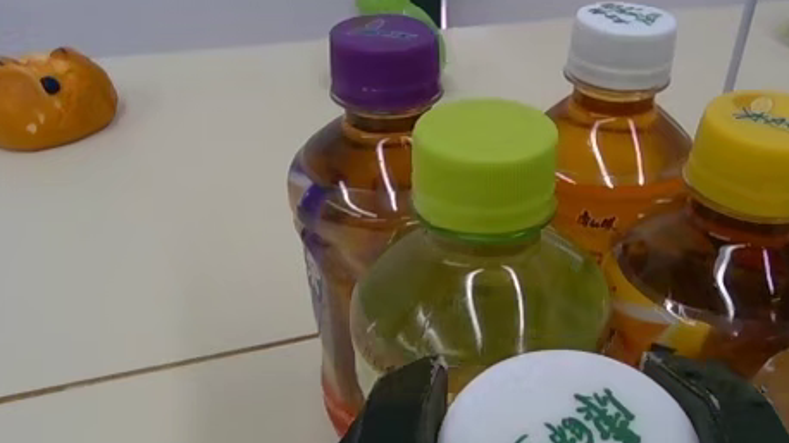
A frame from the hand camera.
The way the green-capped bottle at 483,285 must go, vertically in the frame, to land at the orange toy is up.
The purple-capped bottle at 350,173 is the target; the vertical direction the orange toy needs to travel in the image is down.
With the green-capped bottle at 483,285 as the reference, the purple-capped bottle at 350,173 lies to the left in the picture.
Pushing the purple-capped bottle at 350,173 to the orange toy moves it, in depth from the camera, farther
